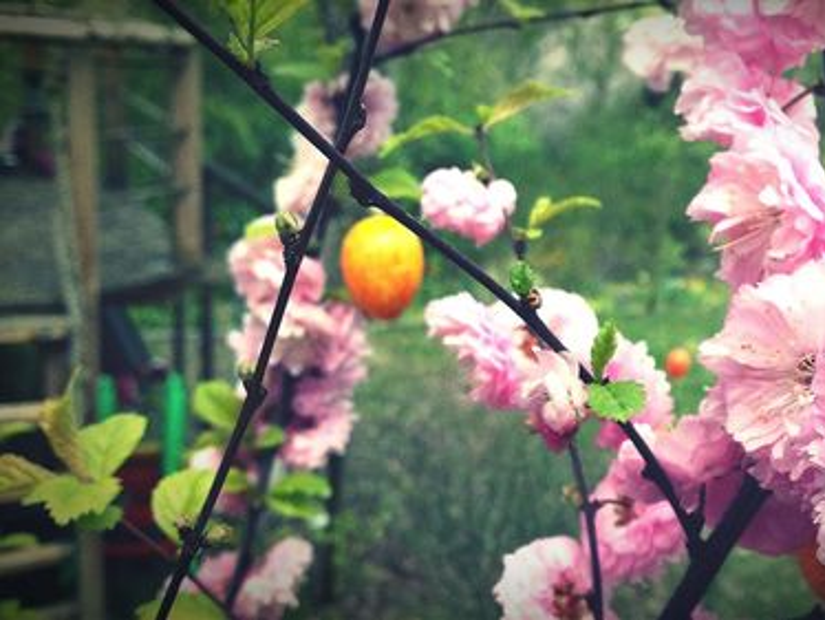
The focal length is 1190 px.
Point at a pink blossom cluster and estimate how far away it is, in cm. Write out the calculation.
Pixel: (301, 347)
Opposite edges: (259, 223), (336, 453)
Size in pixels = √((336 - 259)² + (453 - 223)²) = 243 px
True size ≈ 8.4 cm
Distance = focal length × true size / size in pixels = 1190 × 8.4 / 243 = 41.1 cm
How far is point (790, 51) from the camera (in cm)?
26.8
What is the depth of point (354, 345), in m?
0.418
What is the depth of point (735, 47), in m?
0.270
